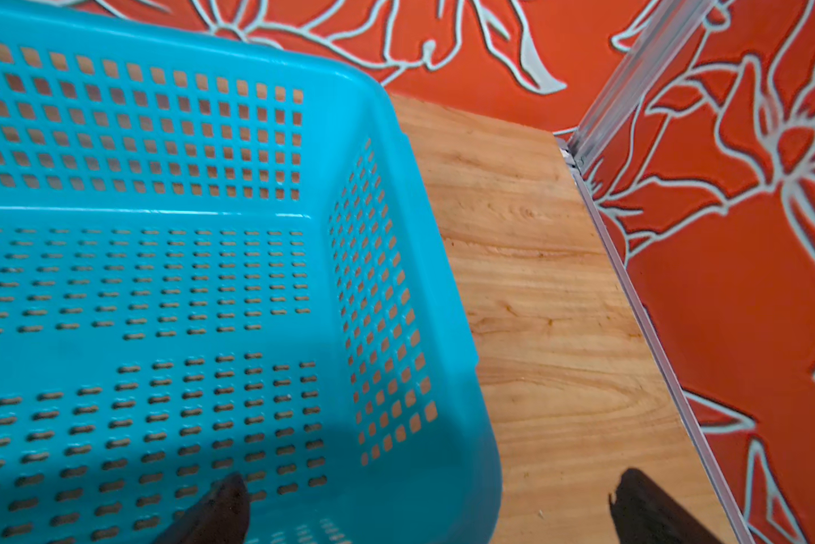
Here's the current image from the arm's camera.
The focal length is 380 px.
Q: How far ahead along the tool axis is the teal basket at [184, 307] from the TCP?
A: 13.9 cm
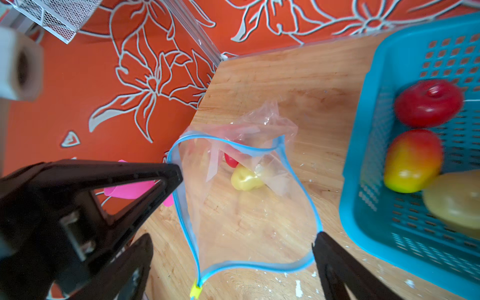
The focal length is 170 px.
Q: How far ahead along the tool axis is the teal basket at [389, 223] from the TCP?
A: 9.6 cm
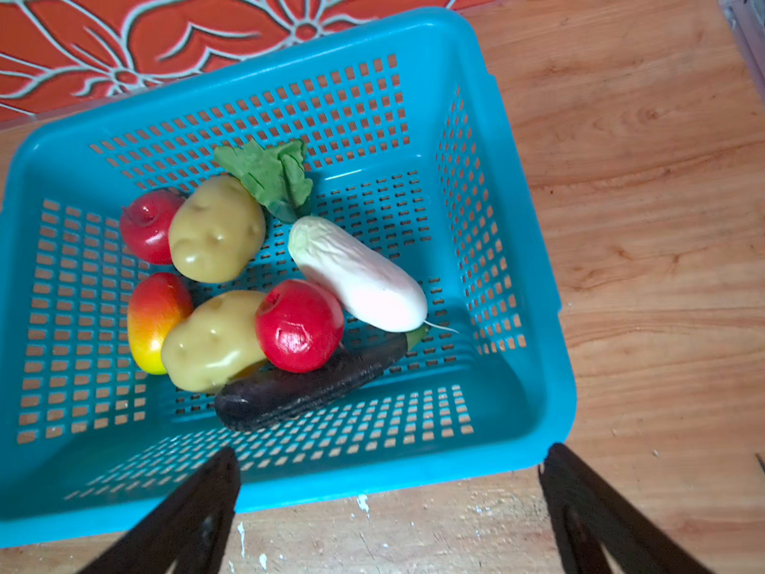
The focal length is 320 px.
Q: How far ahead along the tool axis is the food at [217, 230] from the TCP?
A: 18.6 cm
